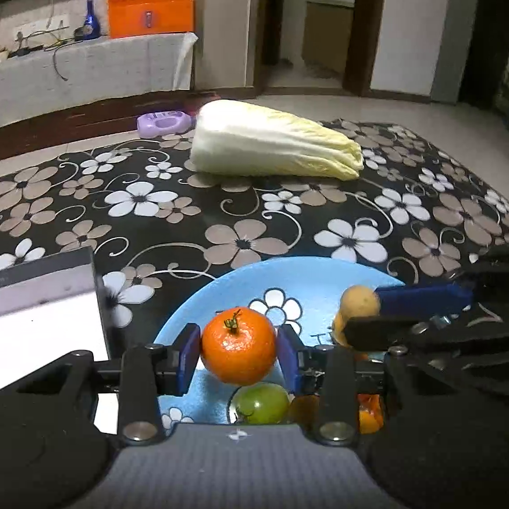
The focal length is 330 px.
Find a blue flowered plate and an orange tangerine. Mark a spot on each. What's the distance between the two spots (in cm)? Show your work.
Blue flowered plate: at (312, 281), depth ≈ 23.7 cm
Orange tangerine: at (239, 346), depth ≈ 14.6 cm
Offset in the image plane ≈ 5.7 cm
Depth offset = 23.7 − 14.6 = 9.1 cm
Distance = √(offset in the image plane² + depth offset²) = √(5.7² + 9.1²) = 10.7 cm
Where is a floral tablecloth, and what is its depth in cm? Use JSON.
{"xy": [240, 242], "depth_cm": 30.2}
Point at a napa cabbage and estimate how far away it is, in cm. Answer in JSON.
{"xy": [271, 141], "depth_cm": 34.3}
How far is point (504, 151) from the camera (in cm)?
200.0
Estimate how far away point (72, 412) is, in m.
0.061
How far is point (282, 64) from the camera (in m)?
3.017
